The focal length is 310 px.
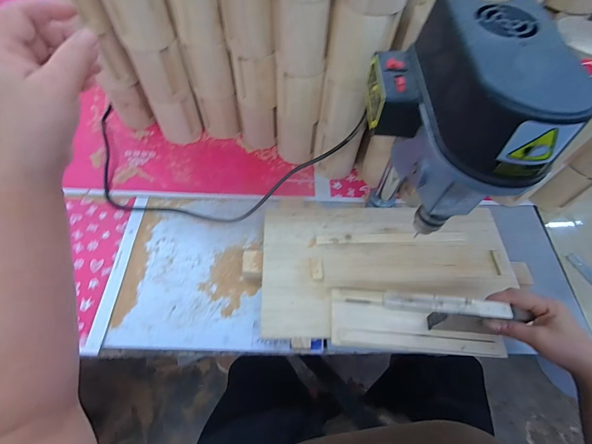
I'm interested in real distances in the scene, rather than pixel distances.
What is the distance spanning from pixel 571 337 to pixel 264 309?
356 millimetres

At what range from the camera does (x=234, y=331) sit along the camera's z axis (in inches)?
18.00

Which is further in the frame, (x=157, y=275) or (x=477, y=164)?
(x=157, y=275)

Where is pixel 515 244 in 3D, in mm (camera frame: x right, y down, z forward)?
(397, 40, 565)

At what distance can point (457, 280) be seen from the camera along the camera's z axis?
0.476m

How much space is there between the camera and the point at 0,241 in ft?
0.658

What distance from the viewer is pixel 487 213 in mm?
533

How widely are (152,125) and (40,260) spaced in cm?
49.2

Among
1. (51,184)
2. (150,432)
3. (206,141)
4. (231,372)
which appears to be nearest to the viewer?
(51,184)

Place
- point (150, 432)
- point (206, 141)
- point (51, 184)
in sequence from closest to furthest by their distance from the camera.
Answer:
point (51, 184) → point (206, 141) → point (150, 432)

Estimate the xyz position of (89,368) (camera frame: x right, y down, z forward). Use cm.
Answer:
(-64.3, 45.6, 97.4)

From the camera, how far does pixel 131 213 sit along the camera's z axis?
0.547 m

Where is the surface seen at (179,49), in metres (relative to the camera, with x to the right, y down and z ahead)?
(-0.183, -0.272, 0.493)

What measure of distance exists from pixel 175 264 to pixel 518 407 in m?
1.209

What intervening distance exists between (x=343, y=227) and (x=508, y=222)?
0.326 meters

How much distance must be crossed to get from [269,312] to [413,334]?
200mm

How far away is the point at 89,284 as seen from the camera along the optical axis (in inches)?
18.76

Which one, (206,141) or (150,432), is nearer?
(206,141)

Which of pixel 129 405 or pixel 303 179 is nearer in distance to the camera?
pixel 303 179

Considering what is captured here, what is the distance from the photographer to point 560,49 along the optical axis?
0.734ft

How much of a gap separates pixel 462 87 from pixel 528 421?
49.54 inches

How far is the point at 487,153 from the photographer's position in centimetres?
22.0

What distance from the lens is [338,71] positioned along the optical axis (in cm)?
42.7
